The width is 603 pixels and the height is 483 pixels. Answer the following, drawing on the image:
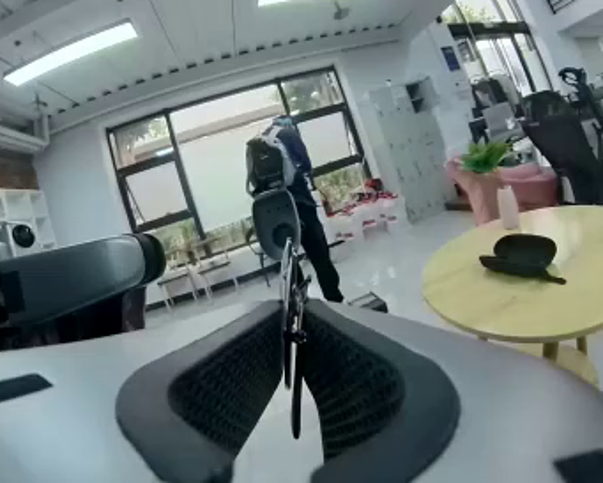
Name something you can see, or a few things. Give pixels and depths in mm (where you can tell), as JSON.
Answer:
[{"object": "case", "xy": [520, 248], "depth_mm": 571}, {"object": "table", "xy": [591, 268]}]

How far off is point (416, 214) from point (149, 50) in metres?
3.749

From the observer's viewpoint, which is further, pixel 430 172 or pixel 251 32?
pixel 430 172

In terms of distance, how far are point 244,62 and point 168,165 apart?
5.765 ft

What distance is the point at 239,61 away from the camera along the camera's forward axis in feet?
9.572

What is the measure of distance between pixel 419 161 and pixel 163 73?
355.8cm

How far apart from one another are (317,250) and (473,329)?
56.86 inches

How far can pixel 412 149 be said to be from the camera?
3.171 metres

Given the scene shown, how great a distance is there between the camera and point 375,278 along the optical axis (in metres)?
2.473

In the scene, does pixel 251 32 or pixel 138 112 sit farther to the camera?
pixel 138 112

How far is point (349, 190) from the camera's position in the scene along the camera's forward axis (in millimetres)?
3891

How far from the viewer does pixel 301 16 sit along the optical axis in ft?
7.894

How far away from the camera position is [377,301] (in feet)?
6.168

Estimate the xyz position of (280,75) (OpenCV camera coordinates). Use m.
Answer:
(-0.299, -2.342, 3.301)

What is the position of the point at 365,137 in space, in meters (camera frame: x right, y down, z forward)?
(0.950, -1.489, 3.641)

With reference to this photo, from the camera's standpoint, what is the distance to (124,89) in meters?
2.701

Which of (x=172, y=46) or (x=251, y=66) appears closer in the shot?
(x=172, y=46)

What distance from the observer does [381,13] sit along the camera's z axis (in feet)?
8.854
